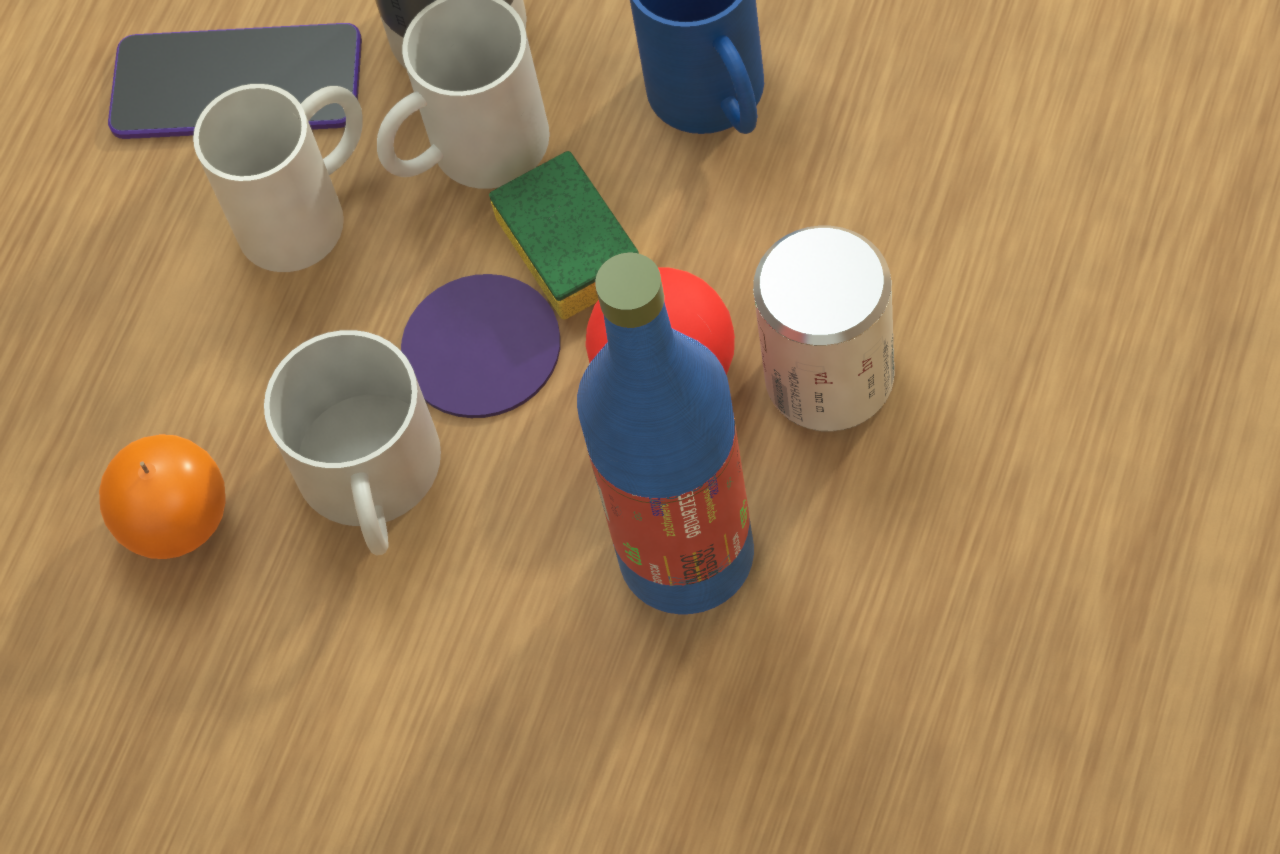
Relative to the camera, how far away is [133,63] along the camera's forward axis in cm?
163.3

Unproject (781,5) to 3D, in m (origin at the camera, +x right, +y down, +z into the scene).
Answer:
(0.088, -0.261, 1.612)

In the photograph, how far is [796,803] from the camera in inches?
54.27

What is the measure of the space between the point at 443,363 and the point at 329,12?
10.70 inches

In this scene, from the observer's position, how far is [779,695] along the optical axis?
140.7cm

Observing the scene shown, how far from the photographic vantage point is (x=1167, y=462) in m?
1.445

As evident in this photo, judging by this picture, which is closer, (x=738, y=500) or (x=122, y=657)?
(x=738, y=500)

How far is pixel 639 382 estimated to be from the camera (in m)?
1.236

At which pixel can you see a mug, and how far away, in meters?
(475,121), 1.509 meters

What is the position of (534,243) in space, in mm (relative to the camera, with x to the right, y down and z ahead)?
(-62, -107, 1519)

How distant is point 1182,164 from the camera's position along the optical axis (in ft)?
5.023

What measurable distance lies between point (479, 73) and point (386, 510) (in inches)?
11.46

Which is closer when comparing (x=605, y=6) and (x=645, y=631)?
(x=645, y=631)

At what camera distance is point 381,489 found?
144.5 centimetres

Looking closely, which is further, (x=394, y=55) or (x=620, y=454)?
(x=394, y=55)

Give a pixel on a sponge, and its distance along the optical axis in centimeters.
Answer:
[560, 230], 152.1 centimeters

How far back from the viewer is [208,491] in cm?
144.5

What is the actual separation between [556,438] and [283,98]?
0.824 feet

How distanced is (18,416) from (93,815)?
0.844 ft
